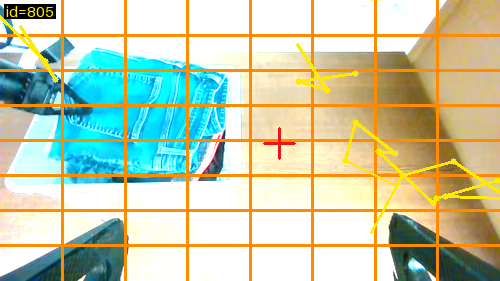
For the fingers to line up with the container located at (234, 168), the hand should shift 0.025 m left.
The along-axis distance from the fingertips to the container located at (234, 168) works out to 0.308 m.
